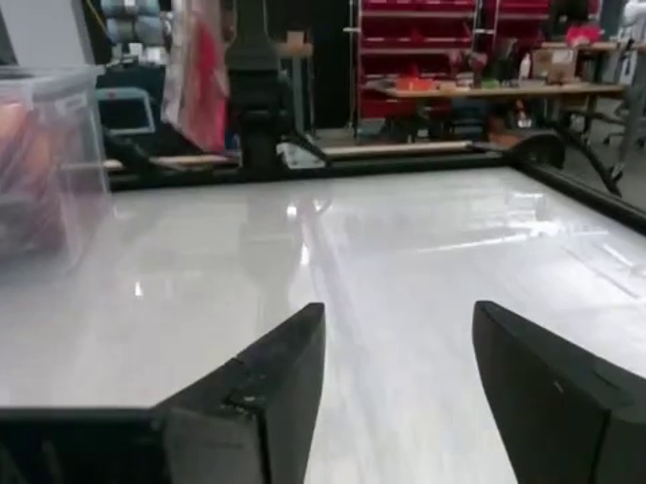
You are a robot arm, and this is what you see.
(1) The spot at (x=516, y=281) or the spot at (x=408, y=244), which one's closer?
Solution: The spot at (x=516, y=281).
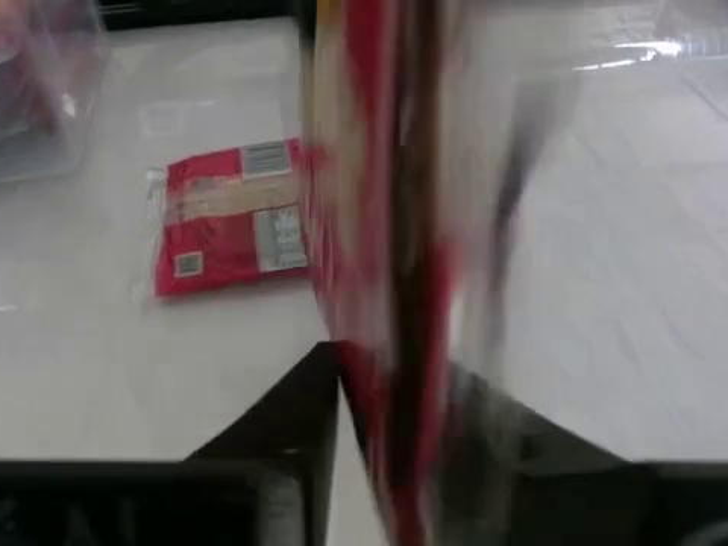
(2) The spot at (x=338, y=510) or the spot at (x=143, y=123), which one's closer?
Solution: The spot at (x=338, y=510).
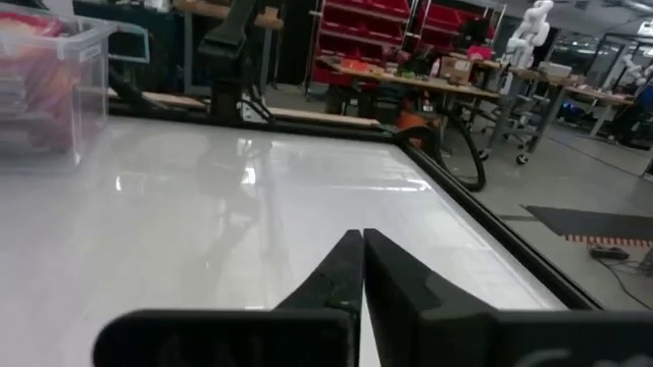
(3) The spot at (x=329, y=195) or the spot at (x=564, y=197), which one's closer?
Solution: The spot at (x=329, y=195).
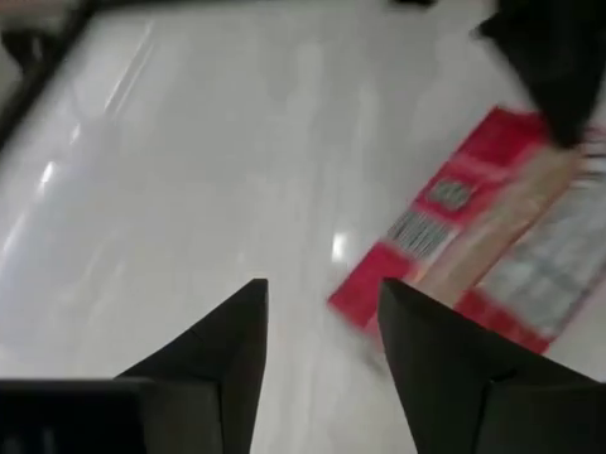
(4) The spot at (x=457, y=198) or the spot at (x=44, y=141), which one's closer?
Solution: The spot at (x=457, y=198).
